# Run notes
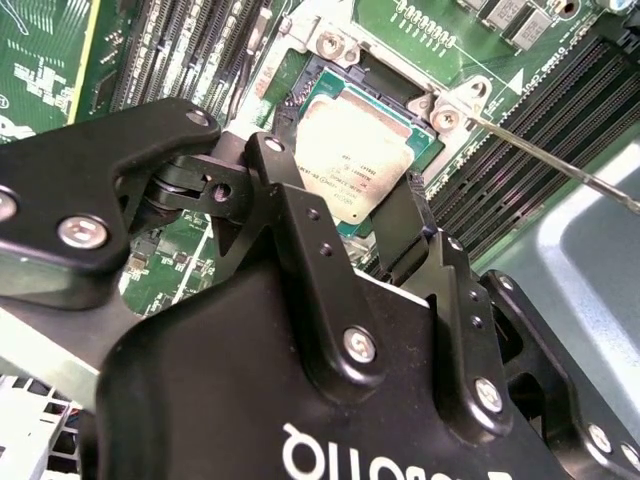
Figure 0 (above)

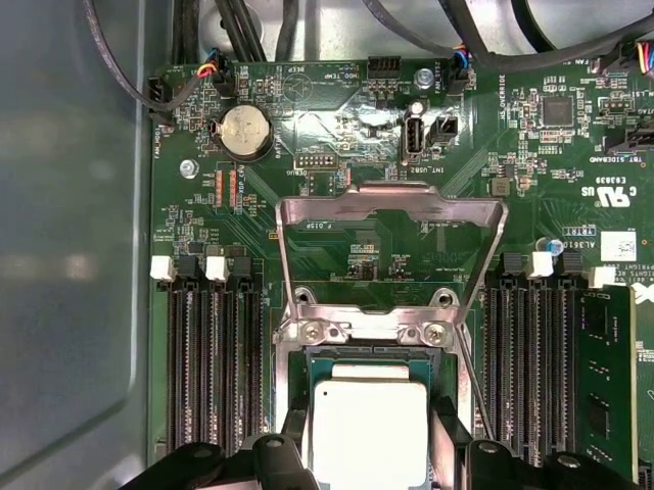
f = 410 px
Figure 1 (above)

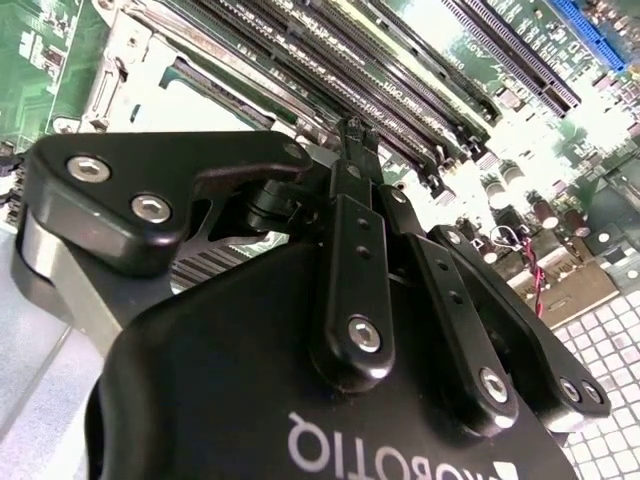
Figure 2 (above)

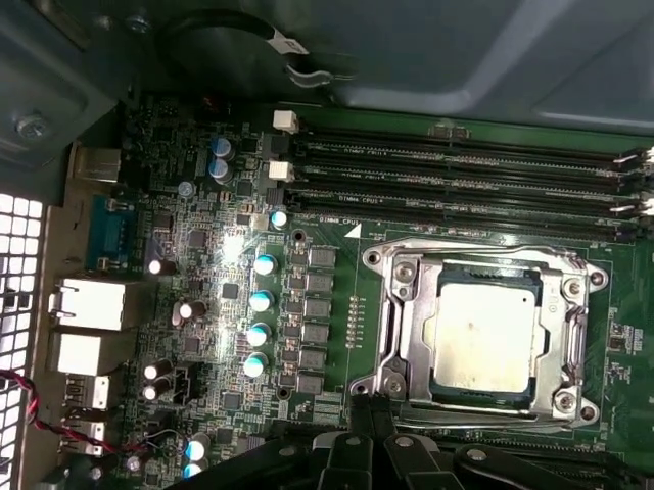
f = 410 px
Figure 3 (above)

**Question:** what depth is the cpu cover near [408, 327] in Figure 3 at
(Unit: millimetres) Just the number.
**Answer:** 164

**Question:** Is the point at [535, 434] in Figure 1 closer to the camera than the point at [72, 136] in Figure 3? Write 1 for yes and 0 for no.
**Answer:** 0

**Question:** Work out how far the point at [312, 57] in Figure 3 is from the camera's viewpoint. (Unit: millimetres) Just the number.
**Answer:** 143

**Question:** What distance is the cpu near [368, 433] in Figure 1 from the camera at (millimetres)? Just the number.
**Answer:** 148

